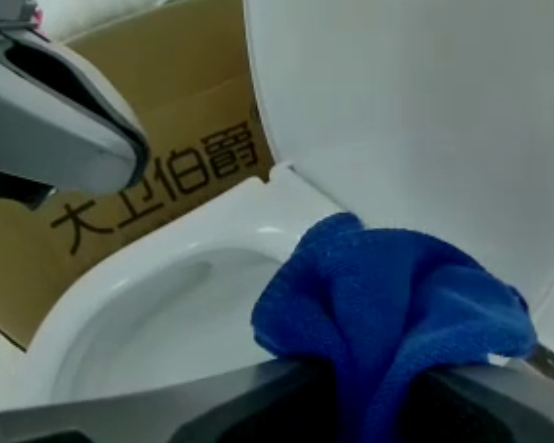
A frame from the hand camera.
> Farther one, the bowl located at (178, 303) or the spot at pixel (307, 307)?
The bowl located at (178, 303)
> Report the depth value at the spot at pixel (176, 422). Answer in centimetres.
Approx. 6.5 cm
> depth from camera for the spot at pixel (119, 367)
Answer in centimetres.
Approx. 38.5 cm
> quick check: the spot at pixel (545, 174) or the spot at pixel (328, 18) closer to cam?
The spot at pixel (545, 174)
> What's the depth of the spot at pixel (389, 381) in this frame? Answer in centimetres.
Approx. 8.8 cm
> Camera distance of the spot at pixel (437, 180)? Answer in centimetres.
Approx. 15.9 cm
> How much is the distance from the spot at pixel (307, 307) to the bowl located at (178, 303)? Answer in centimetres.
Approx. 36.3 cm
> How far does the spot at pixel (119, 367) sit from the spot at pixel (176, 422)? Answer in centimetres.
Approx. 40.4 cm
